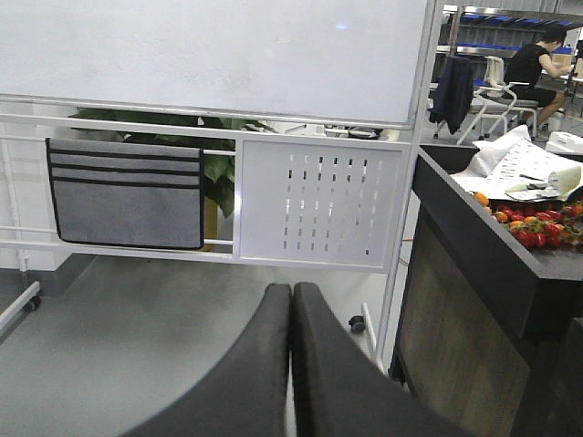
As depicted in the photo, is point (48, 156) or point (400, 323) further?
point (400, 323)

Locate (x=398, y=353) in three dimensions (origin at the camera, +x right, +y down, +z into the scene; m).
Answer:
(0.322, 0.408, 1.388)

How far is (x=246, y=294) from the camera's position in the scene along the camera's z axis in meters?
1.864

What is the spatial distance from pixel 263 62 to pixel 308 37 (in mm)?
122

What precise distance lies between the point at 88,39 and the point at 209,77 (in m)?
0.293

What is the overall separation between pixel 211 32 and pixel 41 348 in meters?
1.139

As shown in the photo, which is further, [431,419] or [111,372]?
[111,372]

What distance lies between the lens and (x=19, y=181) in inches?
61.10

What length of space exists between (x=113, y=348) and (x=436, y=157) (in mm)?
1177

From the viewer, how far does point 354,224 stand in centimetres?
123.5

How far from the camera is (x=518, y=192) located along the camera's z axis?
41.12 inches

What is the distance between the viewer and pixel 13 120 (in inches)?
44.68

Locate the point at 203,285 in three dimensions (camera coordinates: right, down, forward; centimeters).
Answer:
(-36.7, 27.9, 190.5)

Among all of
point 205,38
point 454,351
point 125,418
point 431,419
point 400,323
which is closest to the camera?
point 431,419

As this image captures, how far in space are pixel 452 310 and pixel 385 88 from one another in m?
0.544

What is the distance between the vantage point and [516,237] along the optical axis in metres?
0.839

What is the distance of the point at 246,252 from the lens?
1279 mm

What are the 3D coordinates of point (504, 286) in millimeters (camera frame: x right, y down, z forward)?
(320, 103, 688)

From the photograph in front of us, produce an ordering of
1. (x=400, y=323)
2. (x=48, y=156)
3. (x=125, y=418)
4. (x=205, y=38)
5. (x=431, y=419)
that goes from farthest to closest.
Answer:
(x=400, y=323), (x=125, y=418), (x=48, y=156), (x=205, y=38), (x=431, y=419)

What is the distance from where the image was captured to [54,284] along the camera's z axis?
5.668ft

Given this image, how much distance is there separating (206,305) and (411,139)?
1.051 metres

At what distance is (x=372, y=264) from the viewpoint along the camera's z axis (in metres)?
1.279

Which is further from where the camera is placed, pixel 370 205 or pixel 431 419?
pixel 370 205
